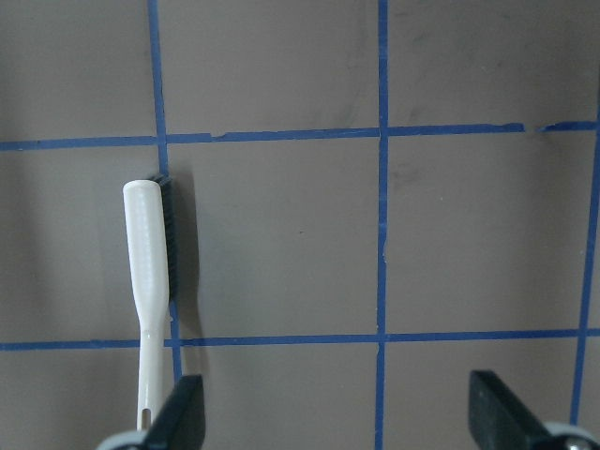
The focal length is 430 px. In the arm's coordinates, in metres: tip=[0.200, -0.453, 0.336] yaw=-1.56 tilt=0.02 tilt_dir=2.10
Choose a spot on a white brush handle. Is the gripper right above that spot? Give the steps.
White brush handle: at (142, 199)
Spot straight below the gripper: (319, 244)
Gap right in the picture ~ -0.176 m
Gap up in the picture ~ 0.057 m
Picture right, in the arm's axes = (cos(yaw), sin(yaw)) = (cos(-1.56), sin(-1.56)) = (0.011, -1.000)
Picture up, in the arm's axes = (-sin(yaw), cos(yaw)) = (1.000, 0.011)
Move = gap right * picture right + gap up * picture up = -0.176 * (0.011, -1.000) + 0.057 * (1.000, 0.011) = (0.055, 0.177) m
Target = tip + move = (0.200, -0.453) + (0.055, 0.177) = (0.255, -0.276) m
Distance to move = sqrt(0.055**2 + 0.177**2) = 0.185 m
Lined up (within 0.02 m)? 0.185 >= 0.02, so no
